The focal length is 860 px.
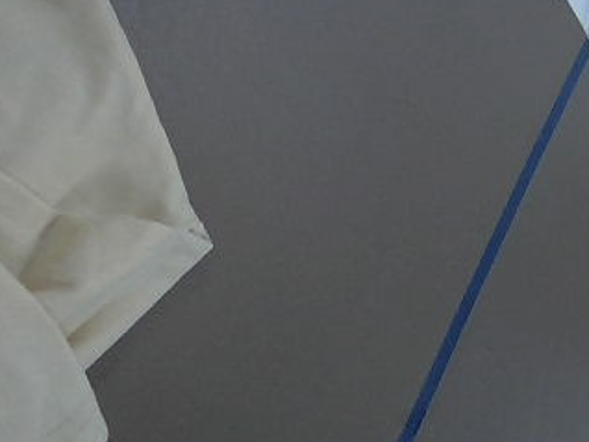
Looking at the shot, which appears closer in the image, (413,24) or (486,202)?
(413,24)

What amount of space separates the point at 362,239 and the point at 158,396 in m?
0.12

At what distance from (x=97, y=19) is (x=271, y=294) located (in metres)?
0.13

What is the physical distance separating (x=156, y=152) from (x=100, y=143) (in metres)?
0.02

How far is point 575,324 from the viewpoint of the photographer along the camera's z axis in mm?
529

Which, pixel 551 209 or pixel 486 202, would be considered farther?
pixel 551 209

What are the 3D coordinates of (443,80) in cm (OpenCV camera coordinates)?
(7.6, -7.1, 43.2)

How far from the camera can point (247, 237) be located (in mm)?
349

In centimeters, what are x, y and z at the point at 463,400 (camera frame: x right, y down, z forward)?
(8.9, 9.4, 45.3)

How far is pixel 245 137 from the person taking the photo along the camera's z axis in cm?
34.7

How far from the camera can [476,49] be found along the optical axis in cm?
45.1

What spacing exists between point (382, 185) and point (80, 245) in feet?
0.52

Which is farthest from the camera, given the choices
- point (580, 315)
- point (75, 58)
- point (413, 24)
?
point (580, 315)

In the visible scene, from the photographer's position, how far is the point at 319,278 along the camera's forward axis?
37.8 centimetres

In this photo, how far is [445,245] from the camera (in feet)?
1.44

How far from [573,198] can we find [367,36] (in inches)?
7.94

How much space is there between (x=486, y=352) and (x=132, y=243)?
23.6cm

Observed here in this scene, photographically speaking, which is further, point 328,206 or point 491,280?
point 491,280

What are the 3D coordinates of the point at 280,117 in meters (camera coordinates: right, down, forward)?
(-0.006, -0.043, 0.359)

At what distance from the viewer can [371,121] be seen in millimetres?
398

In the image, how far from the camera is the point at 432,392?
43.5cm

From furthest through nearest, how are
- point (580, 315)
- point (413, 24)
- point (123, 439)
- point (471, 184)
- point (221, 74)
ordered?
point (580, 315) > point (471, 184) > point (413, 24) > point (221, 74) > point (123, 439)

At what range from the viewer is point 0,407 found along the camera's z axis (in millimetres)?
280
